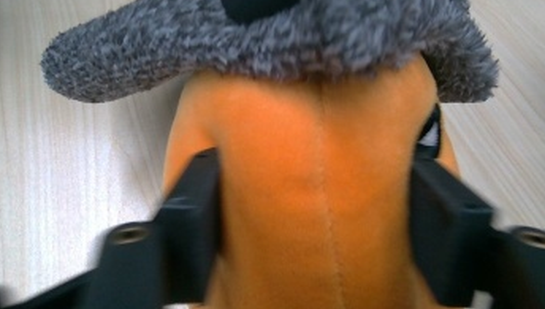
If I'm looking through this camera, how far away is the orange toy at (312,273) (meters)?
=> about 0.079m
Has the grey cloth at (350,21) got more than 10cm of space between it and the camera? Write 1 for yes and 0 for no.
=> 0
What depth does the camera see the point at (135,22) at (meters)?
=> about 0.098m
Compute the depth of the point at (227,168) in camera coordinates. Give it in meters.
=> about 0.081m
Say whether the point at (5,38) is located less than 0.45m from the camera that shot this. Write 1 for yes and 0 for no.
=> 1
